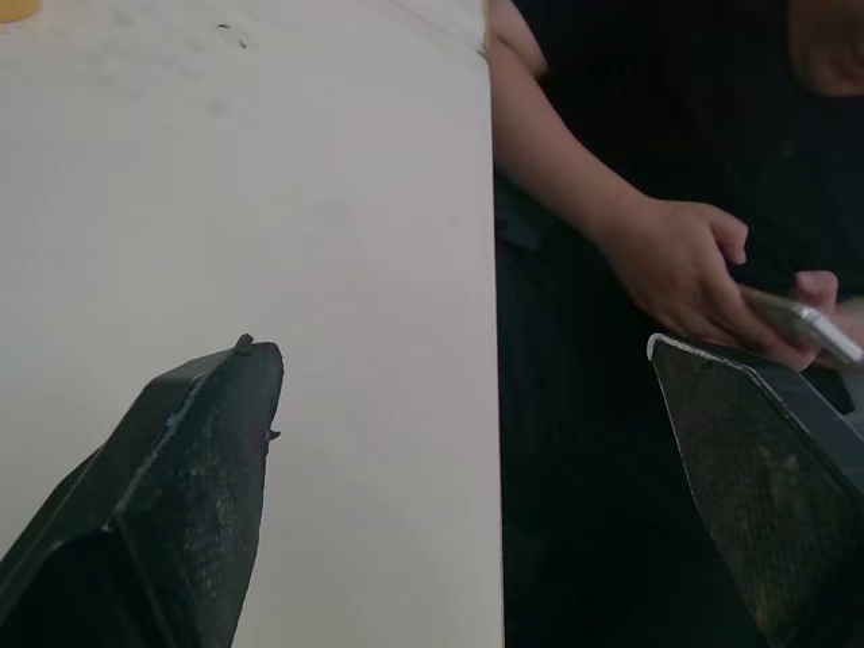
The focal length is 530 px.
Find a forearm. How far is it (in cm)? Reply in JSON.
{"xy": [537, 151], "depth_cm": 49.4}
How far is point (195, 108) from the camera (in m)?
0.209
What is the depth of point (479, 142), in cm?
30.7
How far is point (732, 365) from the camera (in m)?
0.076
